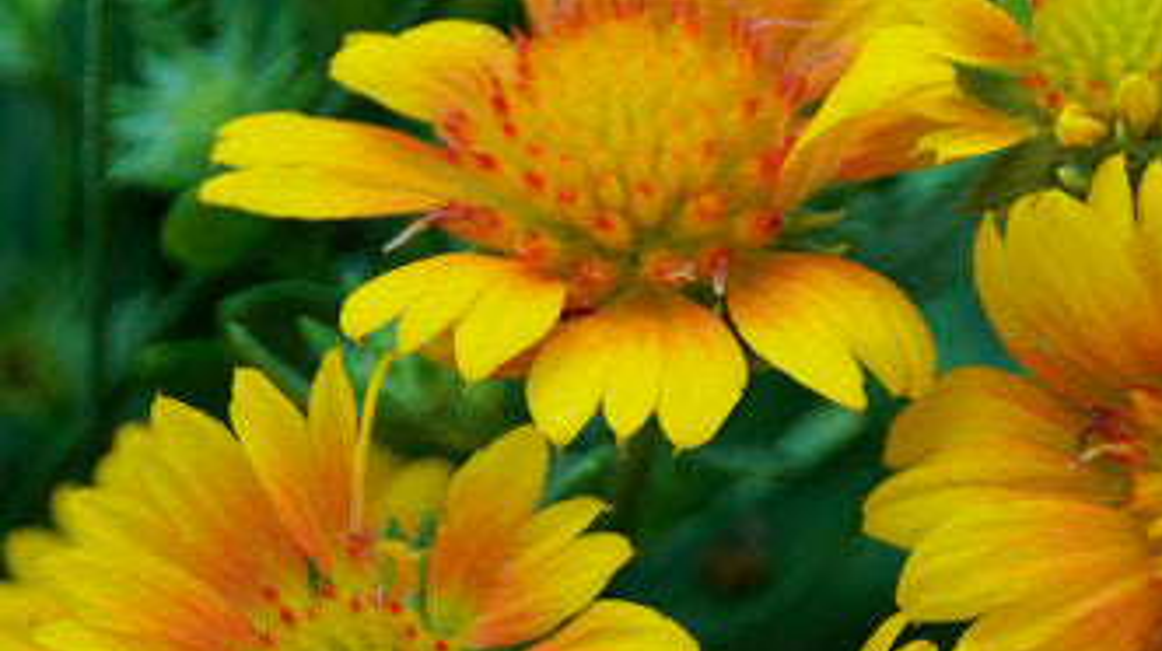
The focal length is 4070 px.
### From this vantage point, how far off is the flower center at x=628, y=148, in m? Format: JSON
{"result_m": 0.373}

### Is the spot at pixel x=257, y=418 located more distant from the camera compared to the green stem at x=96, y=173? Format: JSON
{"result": false}

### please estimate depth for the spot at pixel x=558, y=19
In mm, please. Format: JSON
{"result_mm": 385}

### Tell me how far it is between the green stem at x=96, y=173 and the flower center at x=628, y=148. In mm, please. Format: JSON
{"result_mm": 92}

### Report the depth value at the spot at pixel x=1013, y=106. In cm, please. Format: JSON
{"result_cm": 37.1}

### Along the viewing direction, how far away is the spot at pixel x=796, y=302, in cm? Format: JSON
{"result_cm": 36.2}

